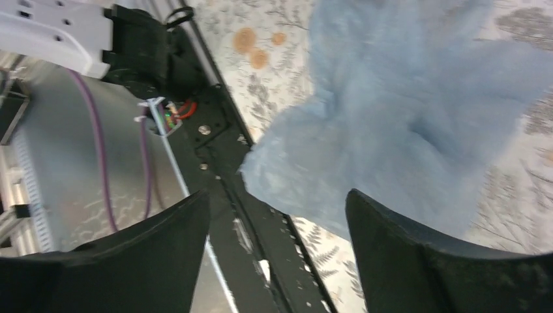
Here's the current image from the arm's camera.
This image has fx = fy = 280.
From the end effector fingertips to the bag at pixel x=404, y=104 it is 22.1 centimeters.
